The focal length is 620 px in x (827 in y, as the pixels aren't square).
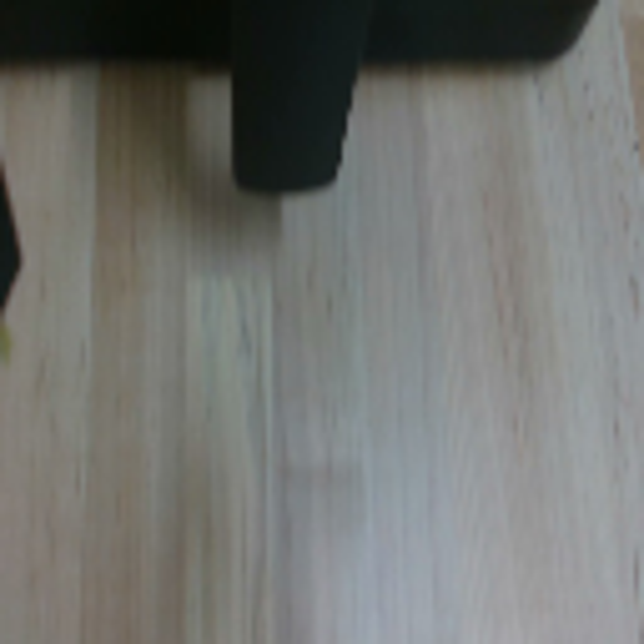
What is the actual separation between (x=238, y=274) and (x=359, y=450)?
0.067 meters

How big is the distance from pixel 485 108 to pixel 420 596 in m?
0.146

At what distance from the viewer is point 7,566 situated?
206 mm

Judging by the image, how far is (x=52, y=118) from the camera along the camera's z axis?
0.790ft

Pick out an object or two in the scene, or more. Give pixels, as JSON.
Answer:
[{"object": "black stubby fryer handle", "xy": [299, 103]}]

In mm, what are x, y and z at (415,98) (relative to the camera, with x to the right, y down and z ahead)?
(38, -68, 255)

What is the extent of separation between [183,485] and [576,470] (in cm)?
14.1

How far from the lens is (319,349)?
0.756ft

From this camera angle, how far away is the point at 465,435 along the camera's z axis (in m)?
0.228

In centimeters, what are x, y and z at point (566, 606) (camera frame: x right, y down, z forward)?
(8.4, 7.4, 21.7)

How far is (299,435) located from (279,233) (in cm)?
5.9

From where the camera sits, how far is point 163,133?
0.244 metres

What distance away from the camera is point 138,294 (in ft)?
0.751

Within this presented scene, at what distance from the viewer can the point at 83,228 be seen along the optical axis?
23.2 cm

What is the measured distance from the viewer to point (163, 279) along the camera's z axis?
0.231 meters
